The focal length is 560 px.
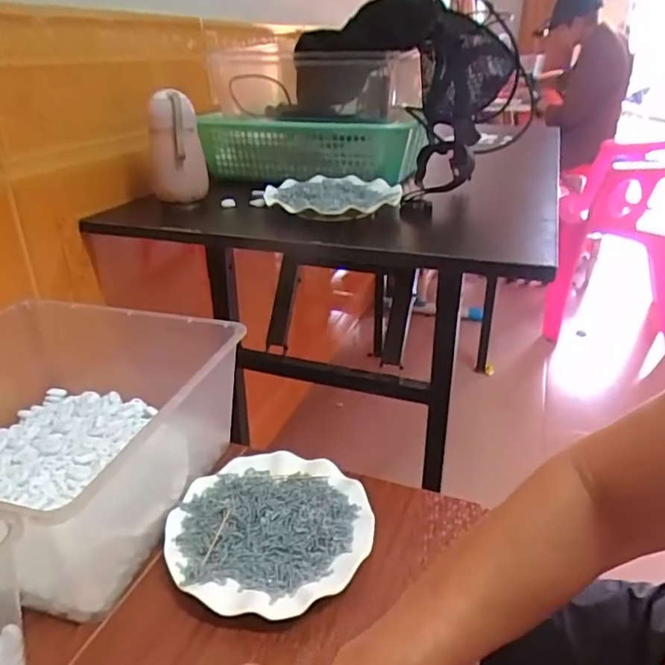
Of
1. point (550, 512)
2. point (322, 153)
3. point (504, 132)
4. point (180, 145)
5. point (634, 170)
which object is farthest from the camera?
point (634, 170)

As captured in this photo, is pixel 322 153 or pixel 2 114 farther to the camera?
pixel 322 153

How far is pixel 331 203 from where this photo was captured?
713 mm

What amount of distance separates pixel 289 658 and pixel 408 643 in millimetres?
148

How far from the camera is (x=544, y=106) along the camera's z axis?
8.274ft

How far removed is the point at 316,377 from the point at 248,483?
0.33 meters

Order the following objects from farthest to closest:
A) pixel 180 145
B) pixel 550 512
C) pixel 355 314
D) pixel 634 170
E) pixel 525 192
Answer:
pixel 355 314
pixel 634 170
pixel 525 192
pixel 180 145
pixel 550 512

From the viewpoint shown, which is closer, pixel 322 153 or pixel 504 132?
pixel 322 153

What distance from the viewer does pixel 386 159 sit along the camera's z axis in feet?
2.85

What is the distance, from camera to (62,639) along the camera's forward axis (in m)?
0.44

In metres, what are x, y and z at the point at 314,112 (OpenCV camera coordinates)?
(-0.030, -0.383, 0.966)

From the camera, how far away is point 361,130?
2.681 ft

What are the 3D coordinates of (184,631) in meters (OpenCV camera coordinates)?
(-0.119, 0.241, 0.447)

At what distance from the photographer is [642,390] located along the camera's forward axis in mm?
1860

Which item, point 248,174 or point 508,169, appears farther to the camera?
point 508,169

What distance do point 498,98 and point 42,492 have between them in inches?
35.29

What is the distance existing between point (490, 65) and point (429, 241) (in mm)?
374

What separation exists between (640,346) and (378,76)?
165.3 cm

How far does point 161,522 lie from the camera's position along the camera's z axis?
52.2 centimetres

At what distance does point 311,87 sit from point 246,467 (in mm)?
593

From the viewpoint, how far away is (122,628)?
0.45 meters

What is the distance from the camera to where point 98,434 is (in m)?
0.60

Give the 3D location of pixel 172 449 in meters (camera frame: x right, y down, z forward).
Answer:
(-0.163, 0.120, 0.566)
